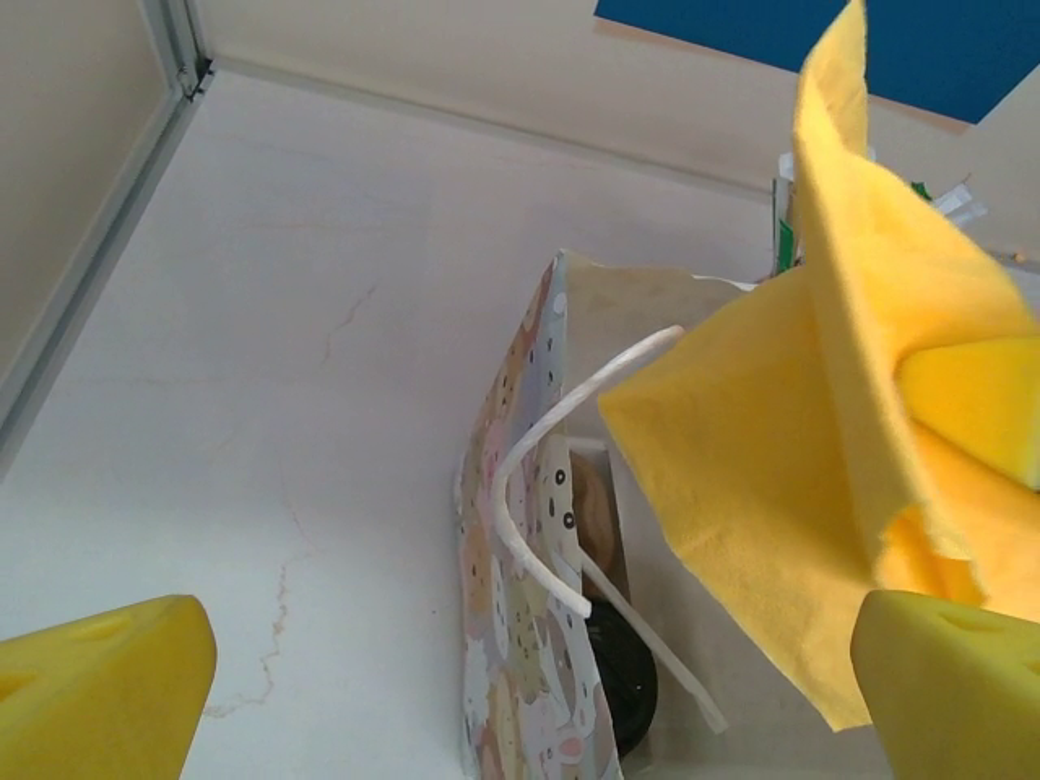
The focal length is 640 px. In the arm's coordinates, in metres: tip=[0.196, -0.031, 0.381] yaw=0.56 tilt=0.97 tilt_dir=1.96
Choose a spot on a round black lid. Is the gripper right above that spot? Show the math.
Round black lid: pixel (626, 691)
Where the gripper would land: (399, 715)
Offset right in the picture ~ 0.120 m
Offset up in the picture ~ 0.009 m
Picture right, in the arm's axes = (cos(yaw), sin(yaw)) = (cos(0.56), sin(0.56)) = (0.847, 0.531)
Picture up, in the arm's axes = (-sin(yaw), cos(yaw)) = (-0.531, 0.847)
Move = offset right * picture right + offset up * picture up = 0.120 * (0.847, 0.531) + 0.009 * (-0.531, 0.847) = (0.097, 0.071) m
New position = tip + move = (0.196, -0.031) + (0.097, 0.071) = (0.293, 0.040) m
Length of the move = sqrt(0.097**2 + 0.071**2) = 0.120 m
Lined up (within 0.02 m)? 0.120 >= 0.02, so no
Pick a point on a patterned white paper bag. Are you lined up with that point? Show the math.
Patterned white paper bag: pixel (501, 650)
Where the gripper would land: (399, 715)
Offset right in the picture ~ 0.040 m
Offset up in the picture ~ 0.024 m
Picture right, in the arm's axes = (cos(yaw), sin(yaw)) = (cos(0.56), sin(0.56)) = (0.847, 0.531)
Picture up, in the arm's axes = (-sin(yaw), cos(yaw)) = (-0.531, 0.847)
Move = offset right * picture right + offset up * picture up = 0.040 * (0.847, 0.531) + 0.024 * (-0.531, 0.847) = (0.021, 0.042) m
New position = tip + move = (0.196, -0.031) + (0.021, 0.042) = (0.217, 0.011) m
Length of the move = sqrt(0.021**2 + 0.042**2) = 0.047 m
Lined up (within 0.02 m)? 0.047 >= 0.02, so no
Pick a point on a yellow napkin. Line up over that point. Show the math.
Yellow napkin: pixel (813, 455)
Where the gripper would land: (399, 715)
Offset right in the picture ~ 0.095 m
Offset up in the picture ~ 0.056 m
Picture right, in the arm's axes = (cos(yaw), sin(yaw)) = (cos(0.56), sin(0.56)) = (0.847, 0.531)
Picture up, in the arm's axes = (-sin(yaw), cos(yaw)) = (-0.531, 0.847)
Move = offset right * picture right + offset up * picture up = 0.095 * (0.847, 0.531) + 0.056 * (-0.531, 0.847) = (0.051, 0.098) m
New position = tip + move = (0.196, -0.031) + (0.051, 0.098) = (0.247, 0.067) m
Length of the move = sqrt(0.051**2 + 0.098**2) = 0.110 m
Already lined up (within 0.02 m)? 0.110 >= 0.02, so no
